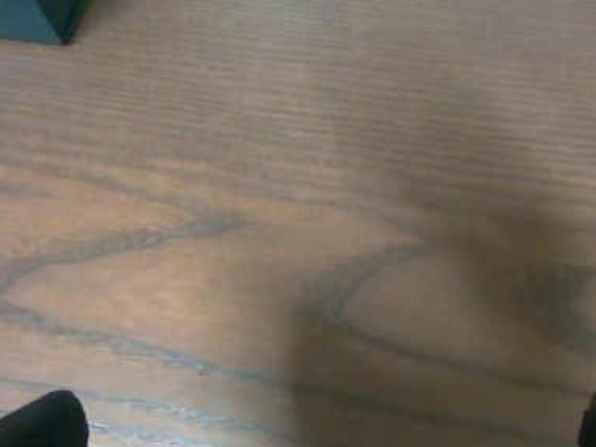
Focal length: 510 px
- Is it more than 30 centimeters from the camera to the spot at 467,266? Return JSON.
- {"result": false}
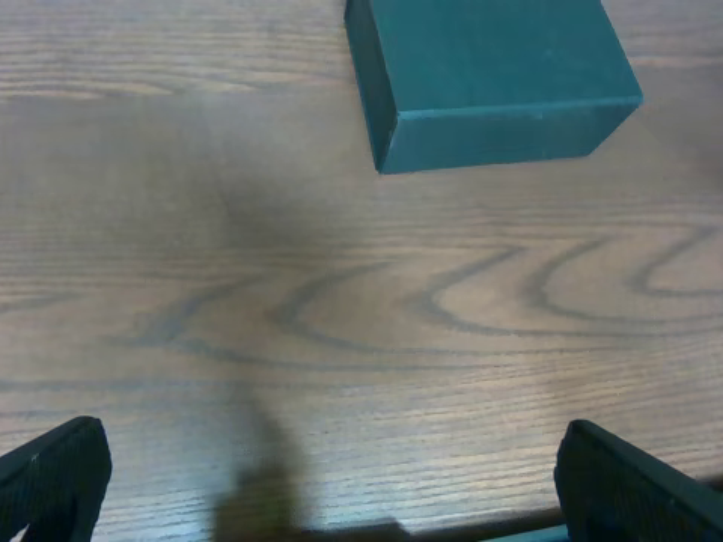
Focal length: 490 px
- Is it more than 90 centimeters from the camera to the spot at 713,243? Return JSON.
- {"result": false}
